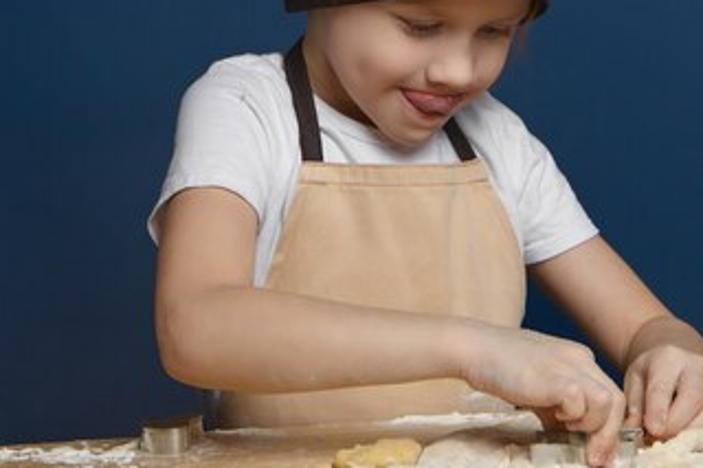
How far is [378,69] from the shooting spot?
1431mm

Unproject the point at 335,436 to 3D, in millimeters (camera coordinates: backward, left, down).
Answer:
(-1246, 13, 162)

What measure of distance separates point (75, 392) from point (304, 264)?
3.10 ft

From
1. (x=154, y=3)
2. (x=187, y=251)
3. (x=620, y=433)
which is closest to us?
(x=620, y=433)

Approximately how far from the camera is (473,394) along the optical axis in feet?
5.22

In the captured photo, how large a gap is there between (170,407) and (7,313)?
11.1 inches

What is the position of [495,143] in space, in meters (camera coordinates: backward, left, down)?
(-1.70, -0.16, -0.10)

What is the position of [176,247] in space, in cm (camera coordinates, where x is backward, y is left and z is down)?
(-137, 15, 1)

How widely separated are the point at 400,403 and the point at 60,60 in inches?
36.5

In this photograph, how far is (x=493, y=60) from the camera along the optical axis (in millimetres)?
1446

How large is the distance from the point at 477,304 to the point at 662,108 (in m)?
0.90

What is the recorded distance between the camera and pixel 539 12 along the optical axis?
1510mm

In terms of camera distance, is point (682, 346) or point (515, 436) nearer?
point (515, 436)

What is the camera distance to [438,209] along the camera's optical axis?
1565 mm

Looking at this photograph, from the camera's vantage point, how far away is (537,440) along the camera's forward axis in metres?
1.18

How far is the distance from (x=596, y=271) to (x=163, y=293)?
0.55 meters

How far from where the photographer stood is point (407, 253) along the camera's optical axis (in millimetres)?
1529

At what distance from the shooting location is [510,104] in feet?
7.51

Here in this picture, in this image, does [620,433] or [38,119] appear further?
[38,119]

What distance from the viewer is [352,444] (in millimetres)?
1198

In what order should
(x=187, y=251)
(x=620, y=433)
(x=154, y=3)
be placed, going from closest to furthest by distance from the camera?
(x=620, y=433)
(x=187, y=251)
(x=154, y=3)

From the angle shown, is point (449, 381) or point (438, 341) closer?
point (438, 341)

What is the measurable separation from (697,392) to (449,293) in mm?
353
